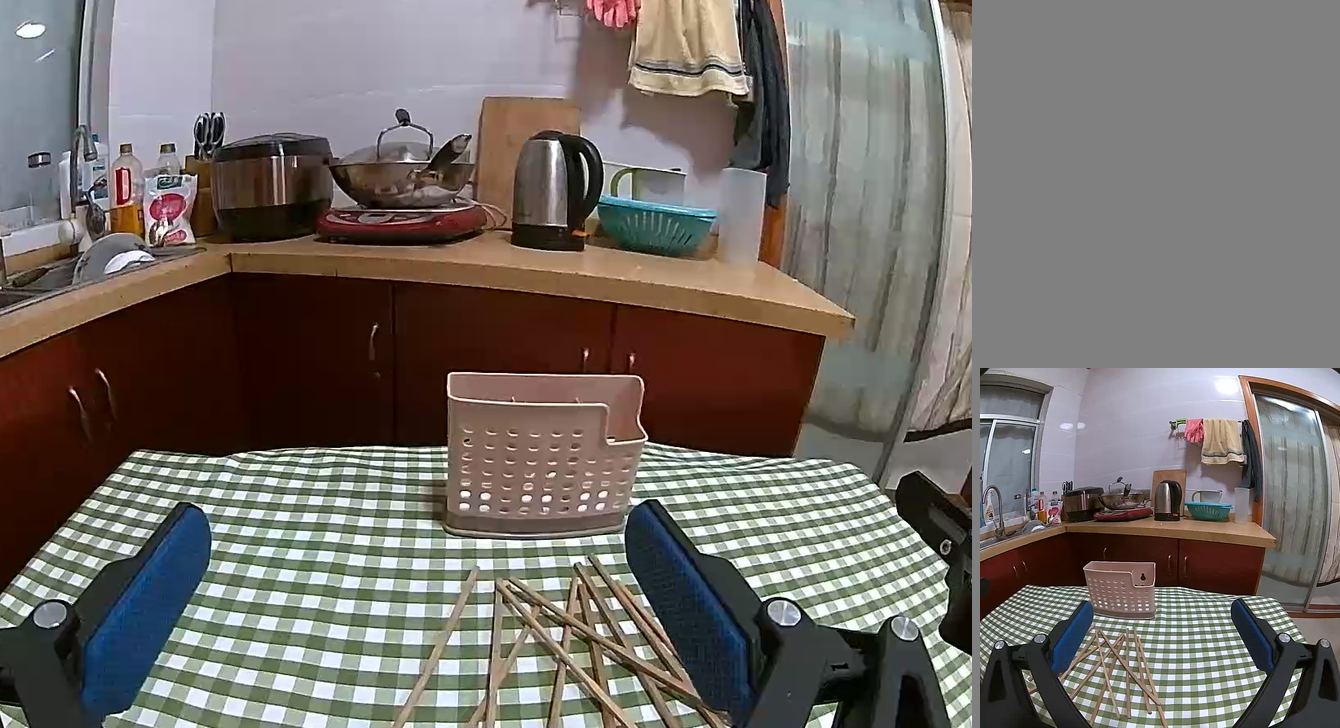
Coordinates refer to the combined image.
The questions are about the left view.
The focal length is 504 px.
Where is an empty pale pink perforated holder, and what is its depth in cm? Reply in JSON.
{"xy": [540, 467], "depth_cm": 42.7}
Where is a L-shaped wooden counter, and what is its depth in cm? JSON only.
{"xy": [501, 265], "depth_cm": 76.1}
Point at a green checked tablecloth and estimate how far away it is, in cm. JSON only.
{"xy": [296, 574], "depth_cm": 40.8}
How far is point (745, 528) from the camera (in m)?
0.44
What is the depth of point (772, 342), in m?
0.64
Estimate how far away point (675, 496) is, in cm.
50.4
